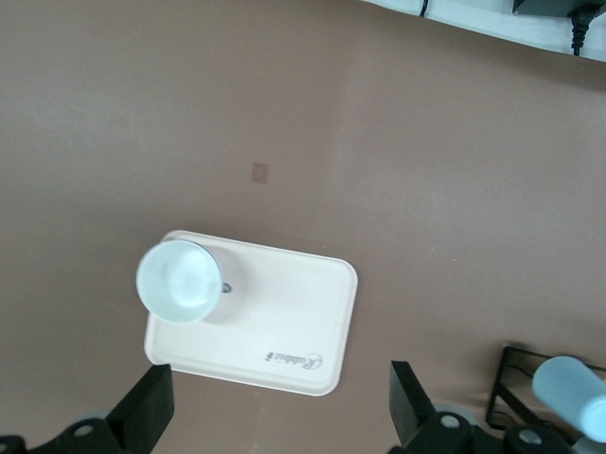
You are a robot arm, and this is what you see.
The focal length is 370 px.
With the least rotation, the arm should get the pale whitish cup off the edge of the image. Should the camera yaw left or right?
right
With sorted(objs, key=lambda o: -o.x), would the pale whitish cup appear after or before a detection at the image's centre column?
after
